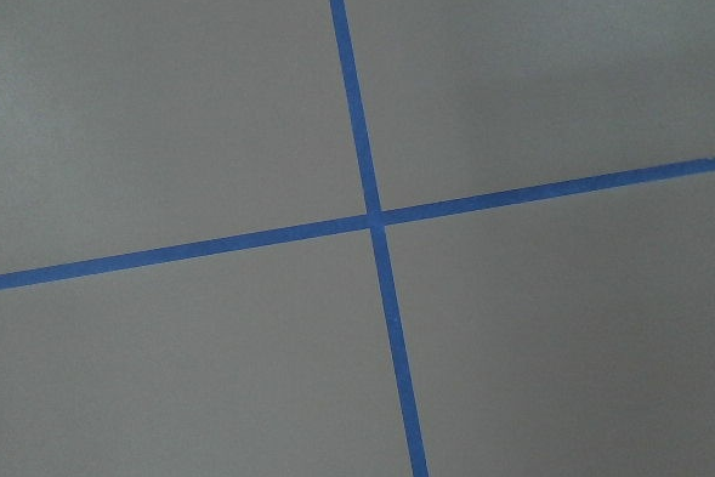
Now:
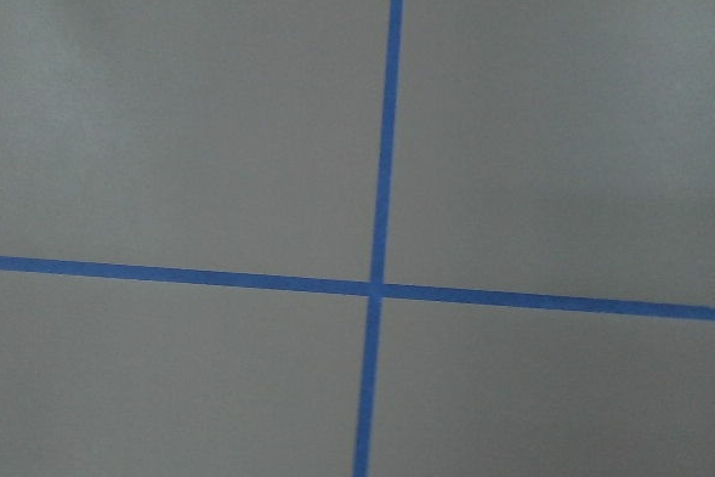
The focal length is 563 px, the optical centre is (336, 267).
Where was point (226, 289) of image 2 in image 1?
[224, 256]
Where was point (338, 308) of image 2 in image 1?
[343, 248]
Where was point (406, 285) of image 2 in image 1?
[405, 208]
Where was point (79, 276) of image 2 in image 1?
[66, 279]
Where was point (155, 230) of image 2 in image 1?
[133, 212]
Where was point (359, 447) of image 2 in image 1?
[397, 378]
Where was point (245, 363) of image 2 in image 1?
[264, 325]
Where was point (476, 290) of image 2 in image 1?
[477, 196]
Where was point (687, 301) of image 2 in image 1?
[685, 157]
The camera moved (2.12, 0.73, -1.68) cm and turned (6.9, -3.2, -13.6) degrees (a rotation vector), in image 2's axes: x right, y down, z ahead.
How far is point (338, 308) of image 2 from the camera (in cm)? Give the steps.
Match in image 1: (343, 248)
Lens distortion: small
With the camera's turn undone = (343, 248) rotated by (-6.9, 3.2, 13.6) degrees = (371, 321)
Disparity in x = 371 − 338 = 33 px
Pixels from centre = 371 − 336 = 35 px
Depth = (focal length × move right − pixels from centre × move ahead) ÷ disparity = (563 × 2.12 − 35 × (-1.68)) ÷ 33 = (1193.56 − (-58.8)) ÷ 33 = 1252.36 ÷ 33 = 38.0 cm
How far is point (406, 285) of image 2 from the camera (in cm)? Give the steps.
Match in image 1: (405, 208)
Lens distortion: small
With the camera's turn undone = (405, 208) rotated by (-6.9, 3.2, 13.6) degrees = (441, 297)
Disparity in x = 441 − 406 = 35 px
Pixels from centre = 441 − 336 = 105 px
Depth = (focal length × move right − pixels from centre × move ahead) ÷ disparity = (563 × 2.12 − 105 × (-1.68)) ÷ 35 = (1193.56 − (-176.4)) ÷ 35 = 1369.96 ÷ 35 = 39.1 cm
